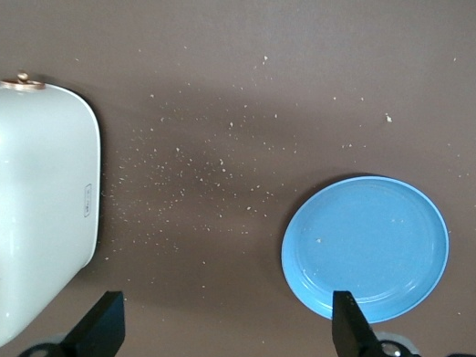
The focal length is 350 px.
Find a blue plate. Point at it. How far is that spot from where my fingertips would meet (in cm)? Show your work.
Where the fingertips would meet: pixel (229, 298), depth ≈ 16.4 cm
Blue plate: pixel (369, 236), depth ≈ 43.5 cm
Ahead = object depth - fingertip depth = 43.5 - 16.4 = 27.1 cm
Right of the fingertips ≈ 15.5 cm
Down from the fingertips ≈ 2.6 cm
Total distance = sqrt(ahead^2 + right^2 + down^2) = sqrt(27.1^2 + 15.5^2 + 2.6^2) = 31.3 cm
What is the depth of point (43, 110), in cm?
31.8
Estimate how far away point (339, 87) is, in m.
0.392
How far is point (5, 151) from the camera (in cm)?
26.1
